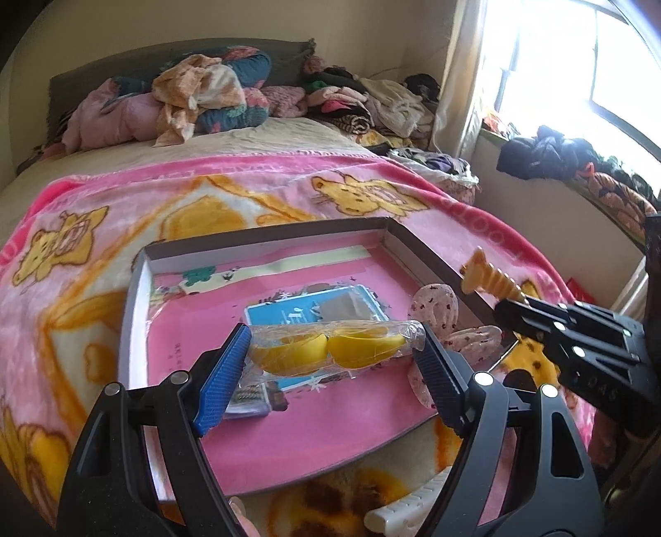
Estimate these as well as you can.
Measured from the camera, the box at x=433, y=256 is 27.2 cm away.
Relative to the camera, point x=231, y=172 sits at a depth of 45.0 cm.
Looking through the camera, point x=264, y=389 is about 14.4 cm away.
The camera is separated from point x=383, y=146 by 145.9 cm.
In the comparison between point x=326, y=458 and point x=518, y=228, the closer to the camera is point x=326, y=458.
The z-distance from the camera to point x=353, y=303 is 21.5 cm.
